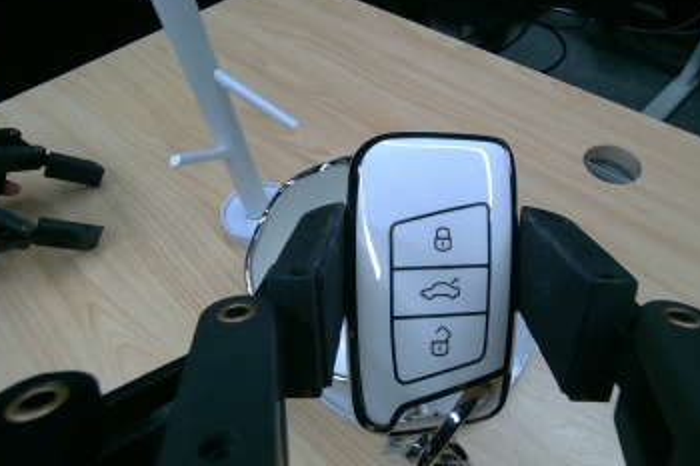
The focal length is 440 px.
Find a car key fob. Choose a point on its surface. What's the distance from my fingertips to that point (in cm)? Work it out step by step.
Where the fingertips would meet: pixel (431, 251), depth ≈ 11.2 cm
Car key fob: pixel (431, 181), depth ≈ 9.9 cm
Forward = object depth - fingertip depth = 9.9 - 11.2 = -1.3 cm
Right of the fingertips ≈ -0.1 cm
Down from the fingertips ≈ -1.7 cm
Straight-line distance = √(forward² + right² + down²) = √((-1.3)² + (-0.1)² + (-1.7)²) = 2.1 cm
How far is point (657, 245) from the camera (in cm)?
33.2
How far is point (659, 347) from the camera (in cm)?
6.3
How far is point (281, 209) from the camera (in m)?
0.244
